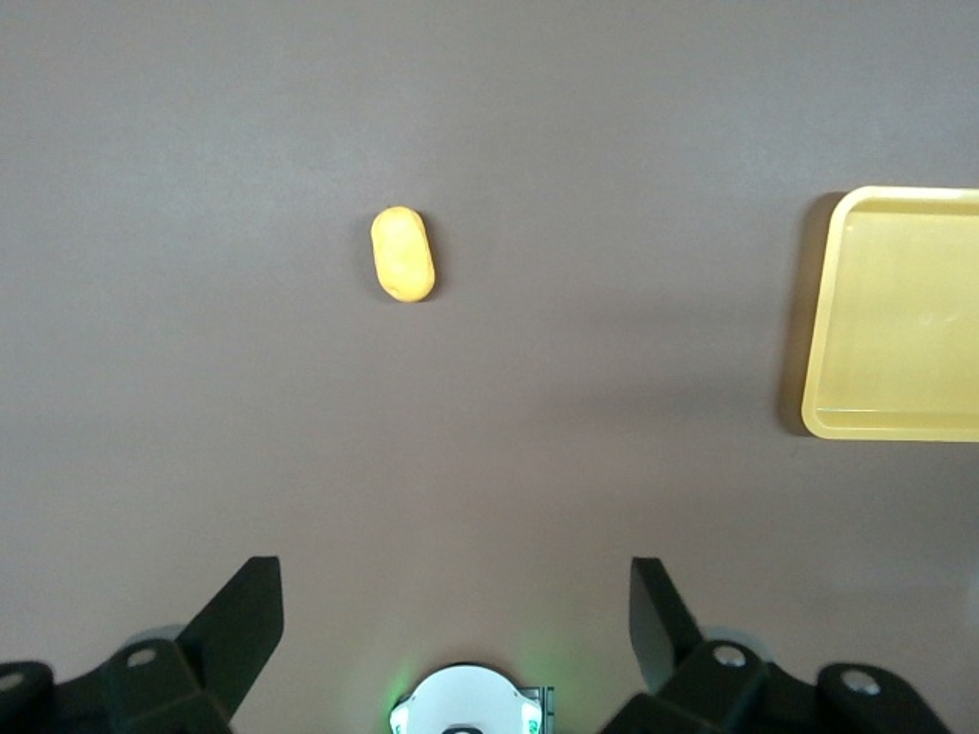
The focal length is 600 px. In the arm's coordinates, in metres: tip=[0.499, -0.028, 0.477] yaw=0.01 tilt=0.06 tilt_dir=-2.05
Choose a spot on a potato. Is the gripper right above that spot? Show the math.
Potato: at (403, 254)
Spot straight below the gripper: (496, 370)
Gap right in the picture ≈ -0.080 m
Gap up in the picture ≈ 0.118 m
Picture right, in the arm's axes = (cos(yaw), sin(yaw)) = (cos(0.01), sin(0.01)) = (1.000, 0.010)
Picture up, in the arm's axes = (-sin(yaw), cos(yaw)) = (-0.010, 1.000)
Move = gap right × picture right + gap up × picture up = -0.080 × (1.000, 0.010) + 0.118 × (-0.010, 1.000) = (-0.081, 0.117) m
New position = tip + move = (0.499, -0.028) + (-0.081, 0.117) = (0.418, 0.089) m
Distance to move = √((-0.081)² + 0.117²) = 0.142 m
Lined up (within 0.02 m)? 0.142 ≥ 0.02, so no
